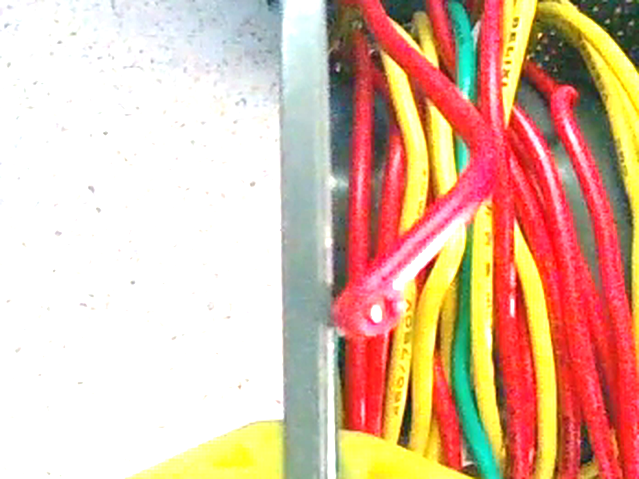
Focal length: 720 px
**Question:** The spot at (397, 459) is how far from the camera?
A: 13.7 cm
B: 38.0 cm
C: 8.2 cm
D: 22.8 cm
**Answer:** C

